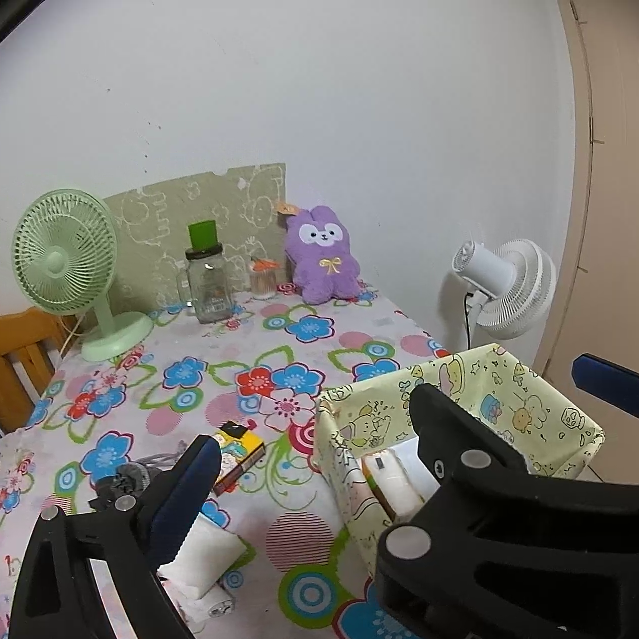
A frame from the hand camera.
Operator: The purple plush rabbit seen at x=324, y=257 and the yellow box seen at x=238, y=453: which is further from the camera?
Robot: purple plush rabbit
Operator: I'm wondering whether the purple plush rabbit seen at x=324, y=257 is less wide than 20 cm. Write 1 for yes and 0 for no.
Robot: 1
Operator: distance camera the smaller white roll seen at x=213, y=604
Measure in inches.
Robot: 6.1
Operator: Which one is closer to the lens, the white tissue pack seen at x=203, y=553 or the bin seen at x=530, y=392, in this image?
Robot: white tissue pack
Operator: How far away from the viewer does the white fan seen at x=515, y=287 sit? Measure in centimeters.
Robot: 68.7
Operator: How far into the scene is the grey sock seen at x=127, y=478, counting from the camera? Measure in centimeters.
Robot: 20.7
